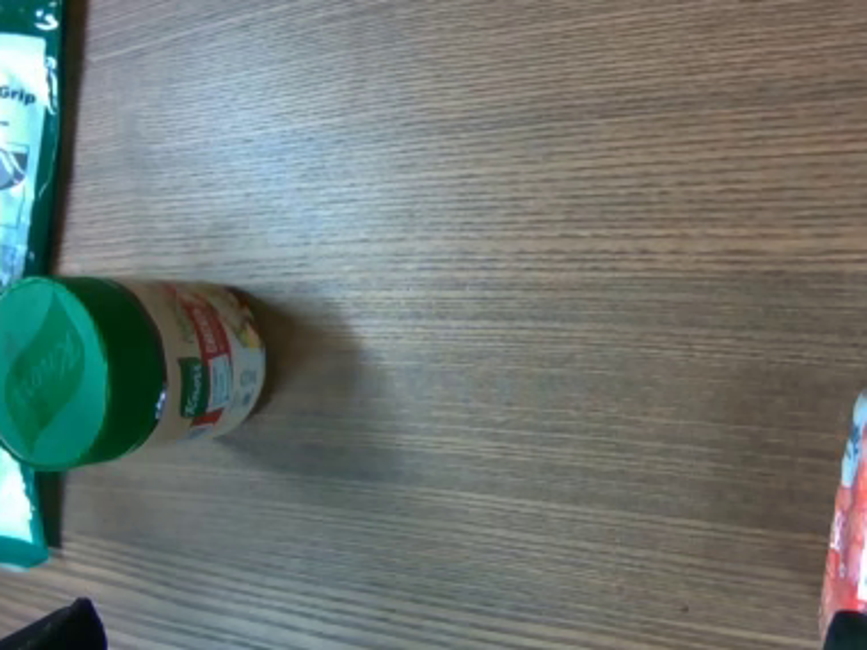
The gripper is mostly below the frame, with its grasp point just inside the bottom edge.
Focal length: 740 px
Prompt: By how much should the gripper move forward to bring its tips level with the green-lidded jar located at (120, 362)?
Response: 144mm.

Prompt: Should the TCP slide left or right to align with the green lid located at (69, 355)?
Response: Left.

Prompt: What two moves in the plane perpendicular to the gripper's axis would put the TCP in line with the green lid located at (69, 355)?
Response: Left by 128mm, down by 23mm.

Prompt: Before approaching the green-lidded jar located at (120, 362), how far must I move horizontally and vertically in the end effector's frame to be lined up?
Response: Left by 110mm, down by 24mm.

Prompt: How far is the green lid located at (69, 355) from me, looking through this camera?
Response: 239mm.

